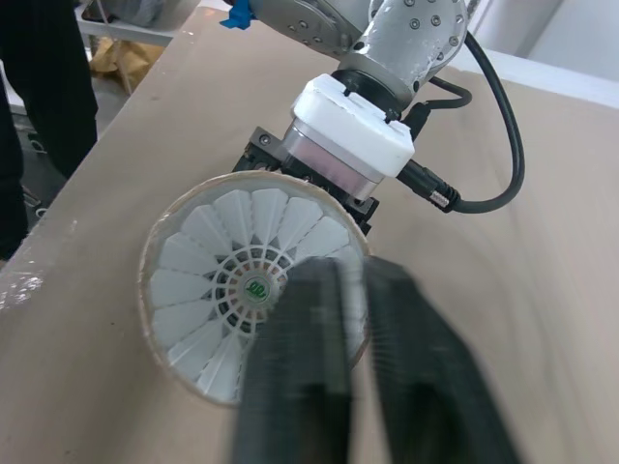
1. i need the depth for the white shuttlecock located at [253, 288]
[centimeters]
About 12.3 centimeters.
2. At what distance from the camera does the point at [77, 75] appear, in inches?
It's about 33.8 inches away.
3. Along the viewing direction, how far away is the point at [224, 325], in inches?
Roughly 4.8 inches.
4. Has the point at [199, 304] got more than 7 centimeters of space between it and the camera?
yes
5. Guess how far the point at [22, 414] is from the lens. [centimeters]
Roughly 19.0 centimeters.
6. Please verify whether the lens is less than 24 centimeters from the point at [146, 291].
yes
